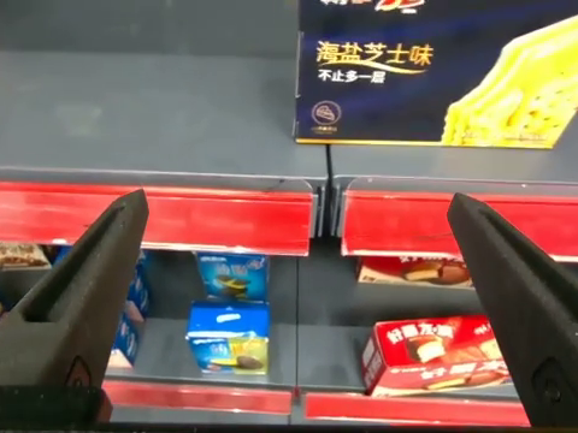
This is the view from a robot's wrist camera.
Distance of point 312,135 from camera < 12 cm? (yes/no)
No
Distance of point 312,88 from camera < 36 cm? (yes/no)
Yes
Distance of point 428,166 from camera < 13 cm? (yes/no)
No
